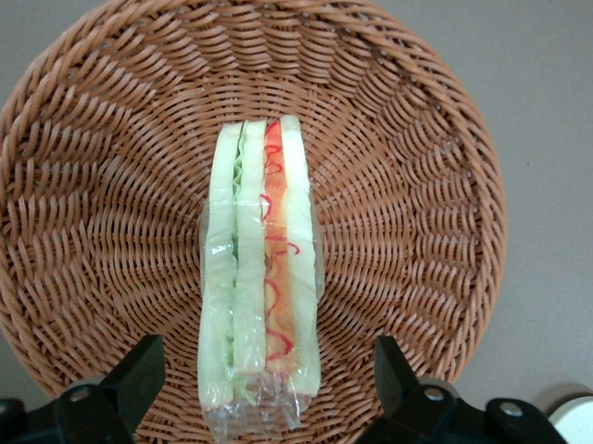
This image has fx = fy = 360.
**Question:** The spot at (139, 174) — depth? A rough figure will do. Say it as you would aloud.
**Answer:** twenty-three centimetres

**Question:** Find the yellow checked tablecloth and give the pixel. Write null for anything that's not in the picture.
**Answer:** null

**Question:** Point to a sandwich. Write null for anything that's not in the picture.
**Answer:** (259, 277)

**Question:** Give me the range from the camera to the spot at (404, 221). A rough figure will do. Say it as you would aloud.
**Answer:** twenty-four centimetres

